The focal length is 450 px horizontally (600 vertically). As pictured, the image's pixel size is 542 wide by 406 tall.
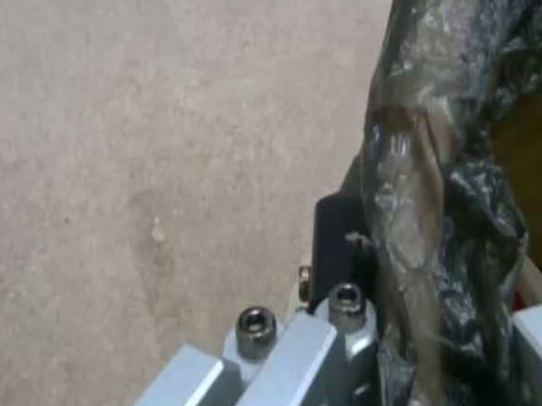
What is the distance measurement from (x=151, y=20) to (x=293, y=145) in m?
0.335

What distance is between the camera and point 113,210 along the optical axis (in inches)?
21.25

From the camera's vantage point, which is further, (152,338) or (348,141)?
(348,141)

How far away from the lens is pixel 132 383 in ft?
1.382

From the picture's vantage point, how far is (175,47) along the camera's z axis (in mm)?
722

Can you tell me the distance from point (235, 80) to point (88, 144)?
0.208 meters

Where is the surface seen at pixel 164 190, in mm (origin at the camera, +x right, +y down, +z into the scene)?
(-125, -11, 553)

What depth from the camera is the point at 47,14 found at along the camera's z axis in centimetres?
78.1

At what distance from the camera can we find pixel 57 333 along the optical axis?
0.455 m

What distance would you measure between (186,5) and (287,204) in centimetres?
40.5

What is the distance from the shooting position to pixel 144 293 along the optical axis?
1.559ft

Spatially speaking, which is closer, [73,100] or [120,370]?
[120,370]

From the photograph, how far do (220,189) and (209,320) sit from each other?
0.139 metres

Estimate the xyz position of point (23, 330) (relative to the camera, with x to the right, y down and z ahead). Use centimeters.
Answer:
(-23.5, 9.2, 45.9)

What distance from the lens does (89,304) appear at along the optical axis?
47.1 cm

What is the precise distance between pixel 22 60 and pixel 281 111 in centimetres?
39.4

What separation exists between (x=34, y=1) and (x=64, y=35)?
112 millimetres

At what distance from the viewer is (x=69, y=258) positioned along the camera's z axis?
19.83 inches

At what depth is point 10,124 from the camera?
0.627 meters

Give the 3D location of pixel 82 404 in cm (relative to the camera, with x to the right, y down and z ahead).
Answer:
(-16.3, 13.2, 41.4)

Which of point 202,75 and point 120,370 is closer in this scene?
point 120,370
